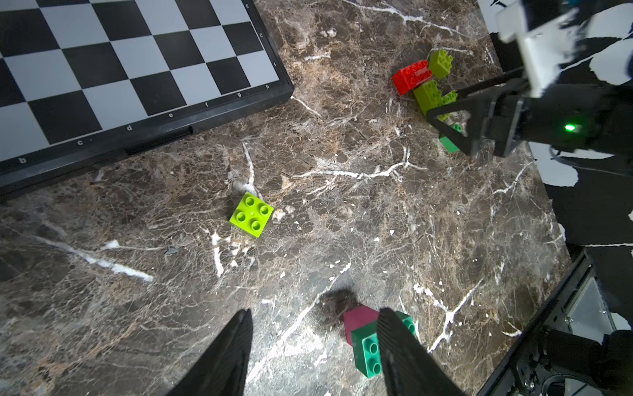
### Between the red brick located at (410, 76) and the chequered board located at (119, 68), which lies closer to the gripper fingers?
the chequered board

